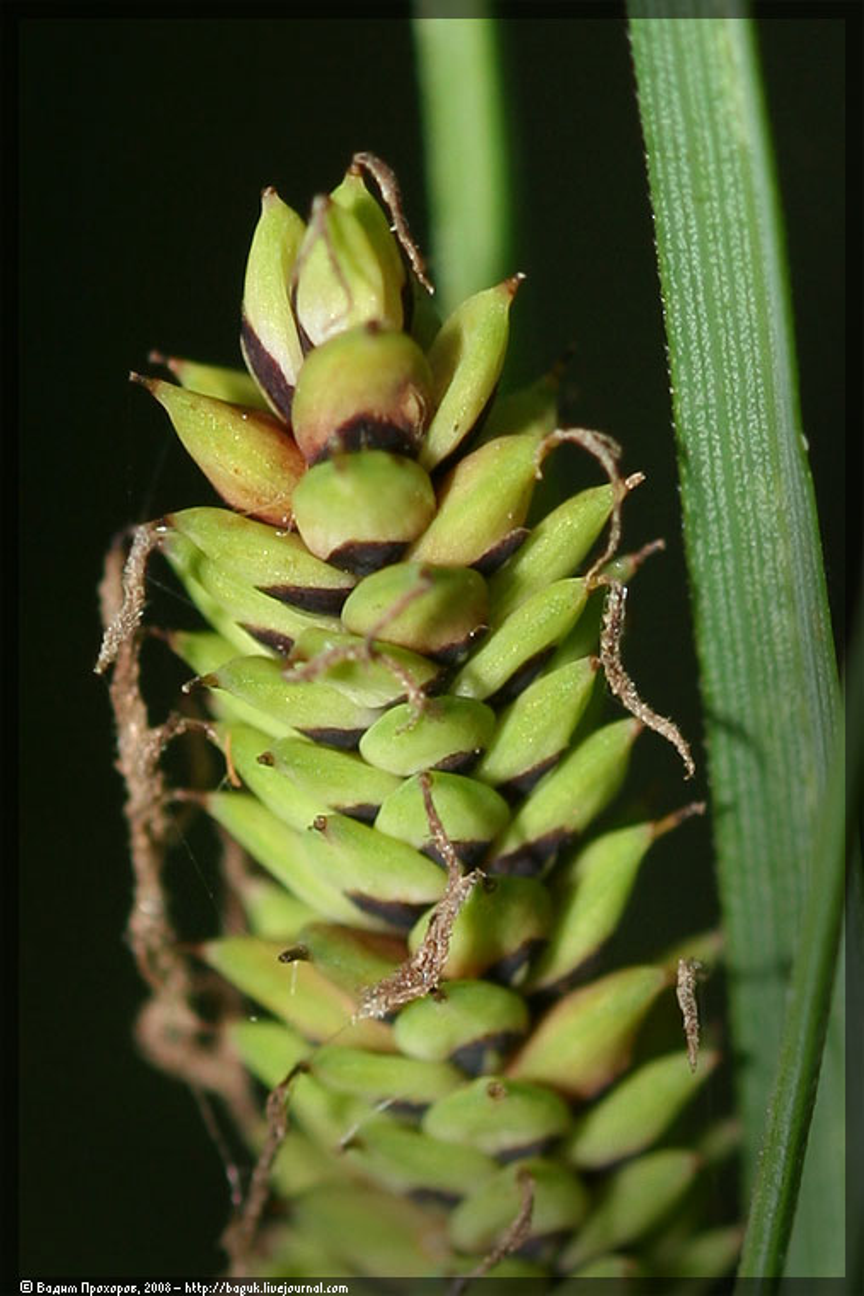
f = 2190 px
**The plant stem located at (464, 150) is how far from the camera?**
4.4 centimetres.

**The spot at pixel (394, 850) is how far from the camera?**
3.9 centimetres.

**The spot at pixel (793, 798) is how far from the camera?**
4.0 centimetres.

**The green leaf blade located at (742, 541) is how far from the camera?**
3.8 centimetres.

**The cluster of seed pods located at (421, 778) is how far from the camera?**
3.8 centimetres.

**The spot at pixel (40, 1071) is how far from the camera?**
6.4 centimetres.

